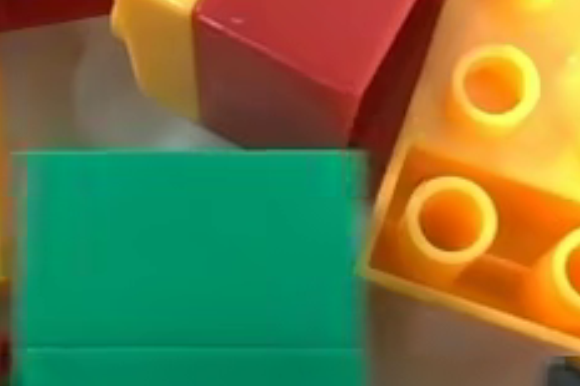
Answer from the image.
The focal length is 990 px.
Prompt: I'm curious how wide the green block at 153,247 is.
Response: 1.9 centimetres.

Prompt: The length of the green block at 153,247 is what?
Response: 3.2 centimetres.

